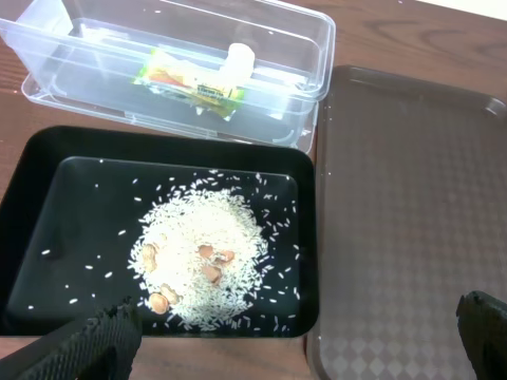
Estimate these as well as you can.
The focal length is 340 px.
Tell me how far the end effector's fingertips are from the black tray at pixel (63, 215). Tell me briefly.
Answer:
roughly 32cm
